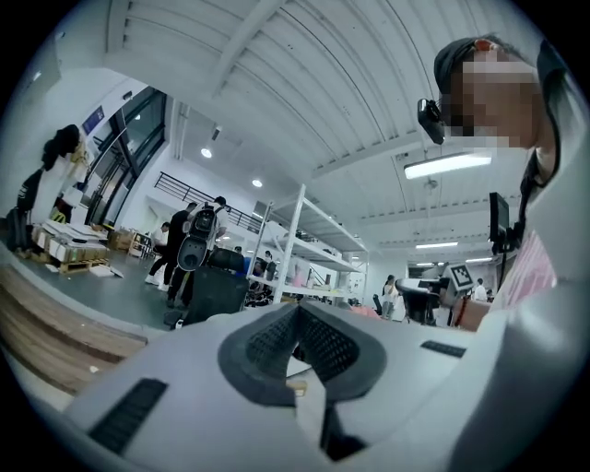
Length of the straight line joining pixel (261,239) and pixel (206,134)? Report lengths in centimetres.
About 539.2 centimetres
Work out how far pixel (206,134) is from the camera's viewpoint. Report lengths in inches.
About 155.0 inches
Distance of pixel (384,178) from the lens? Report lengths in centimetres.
About 200.2 centimetres
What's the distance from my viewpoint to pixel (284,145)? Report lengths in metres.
About 1.811 metres
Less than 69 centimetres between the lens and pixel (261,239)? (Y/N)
N
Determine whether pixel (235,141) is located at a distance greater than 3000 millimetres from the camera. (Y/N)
Y
